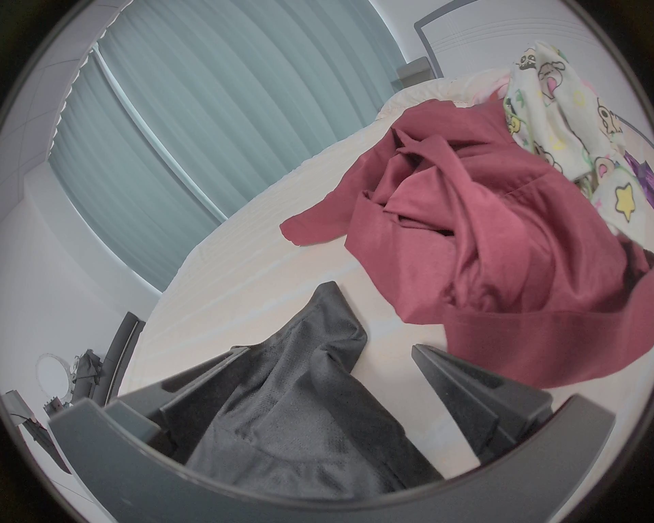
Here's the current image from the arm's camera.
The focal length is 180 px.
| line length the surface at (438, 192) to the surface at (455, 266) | 4 centimeters |
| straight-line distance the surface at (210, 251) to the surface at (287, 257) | 58 centimeters |
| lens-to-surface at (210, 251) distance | 66 centimeters |
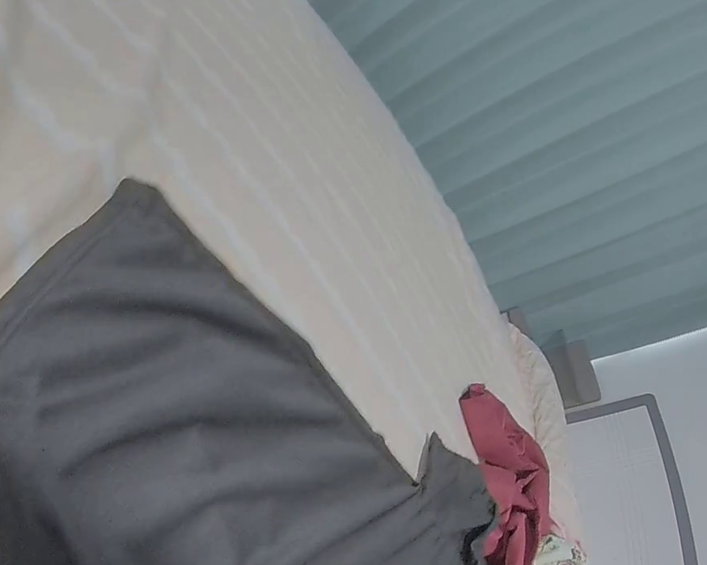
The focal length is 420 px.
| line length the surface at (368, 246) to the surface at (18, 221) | 43 centimeters |
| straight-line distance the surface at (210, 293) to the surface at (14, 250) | 11 centimeters |
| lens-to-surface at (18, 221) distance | 15 centimeters |
